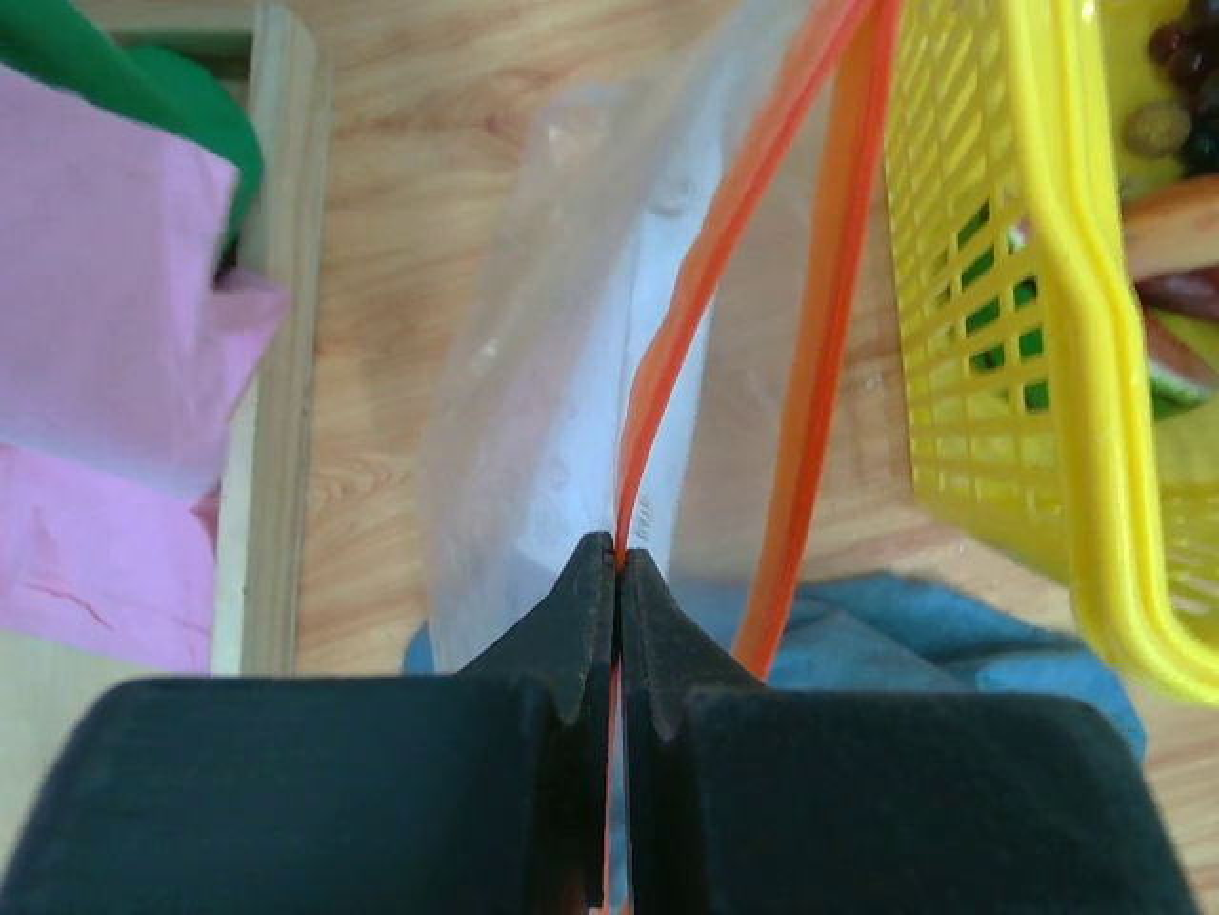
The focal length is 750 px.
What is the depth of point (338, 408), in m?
0.412
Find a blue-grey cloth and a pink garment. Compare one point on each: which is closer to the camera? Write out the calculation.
Blue-grey cloth: pixel (879, 633), depth ≈ 35.1 cm
Pink garment: pixel (124, 366), depth ≈ 18.9 cm
Comparison: 18.9 < 35.1
Closer to the camera: pink garment
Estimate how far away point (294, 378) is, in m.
0.396
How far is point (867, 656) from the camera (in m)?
0.334
